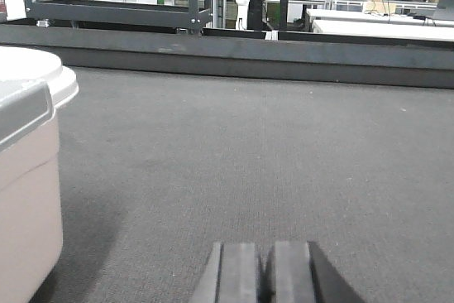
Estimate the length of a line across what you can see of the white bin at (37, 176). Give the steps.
Real size ≈ 16.7 cm
Endpoints: (37, 50), (37, 289)
Apparent size = 289 − 50 = 239 px
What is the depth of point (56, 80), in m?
0.263
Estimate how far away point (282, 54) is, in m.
0.852
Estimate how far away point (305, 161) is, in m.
0.523
